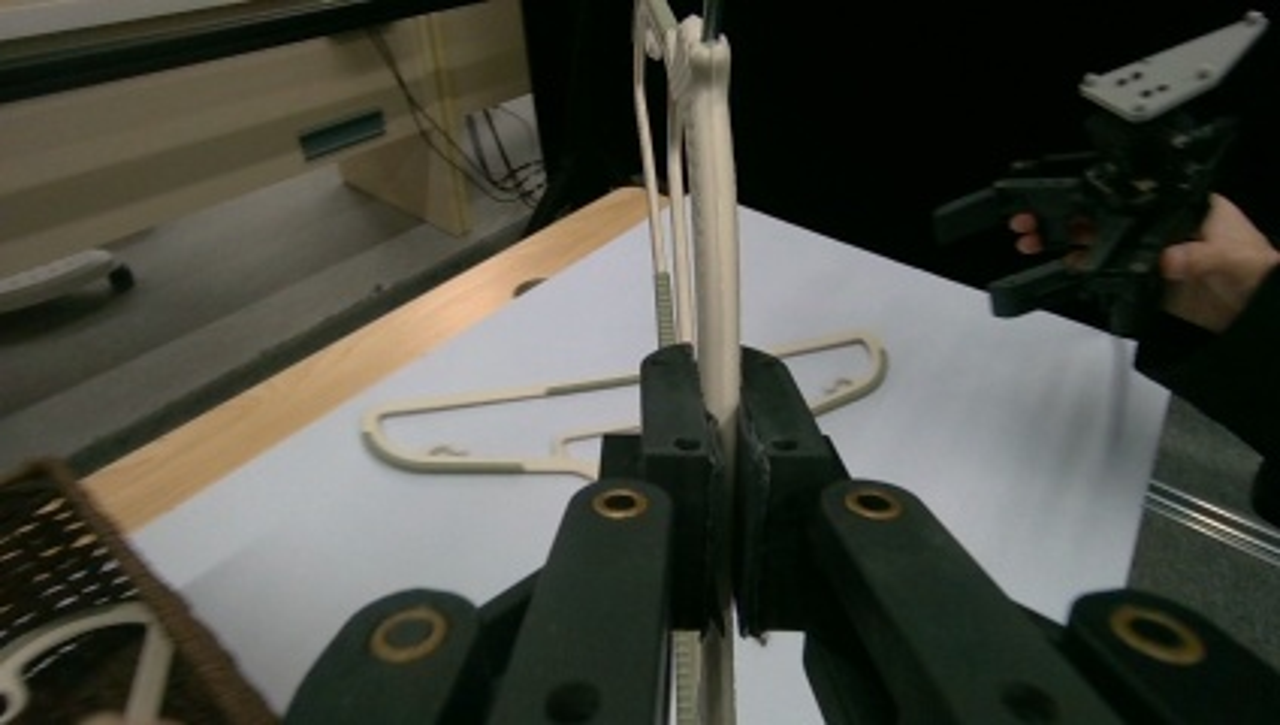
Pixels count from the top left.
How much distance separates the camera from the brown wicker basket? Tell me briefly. Somewhere near 31.5 cm.
